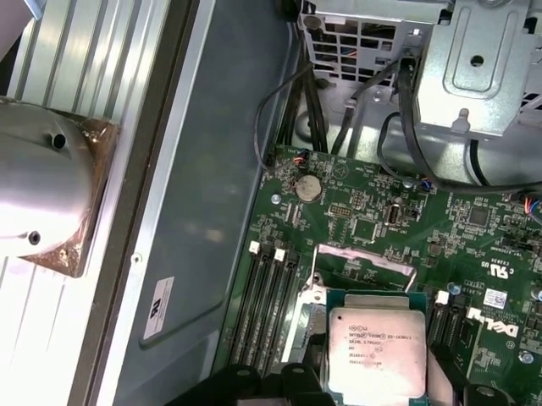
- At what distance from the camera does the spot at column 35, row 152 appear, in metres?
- 0.278 m.
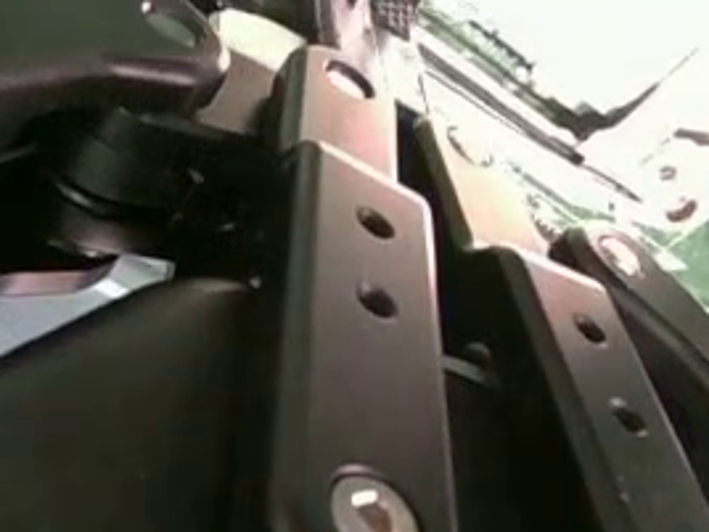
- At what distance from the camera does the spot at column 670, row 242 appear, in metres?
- 0.183 m.
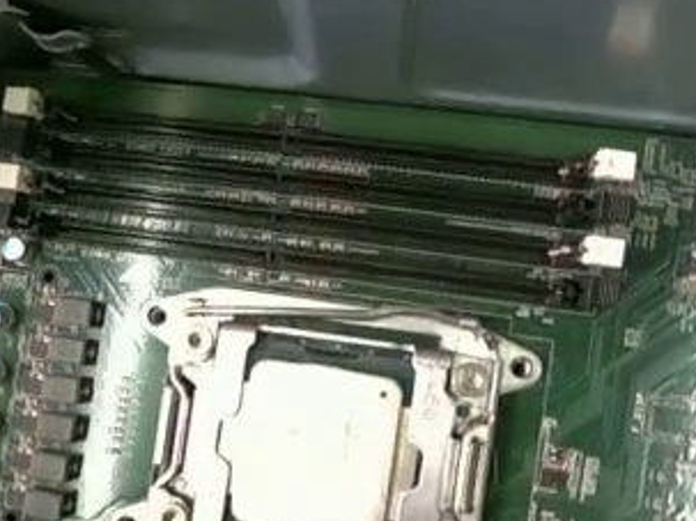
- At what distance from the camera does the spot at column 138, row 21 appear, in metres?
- 0.216 m.
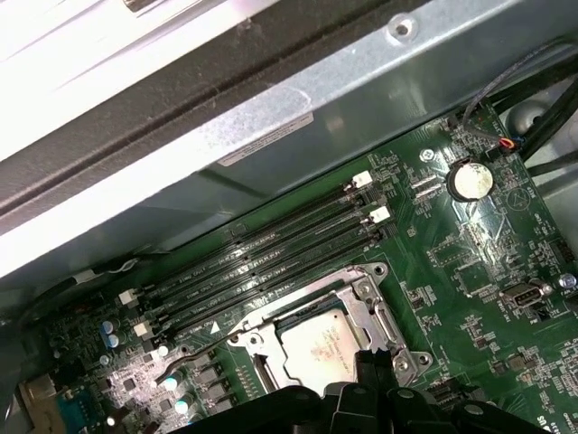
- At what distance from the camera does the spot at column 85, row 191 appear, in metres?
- 0.062 m.
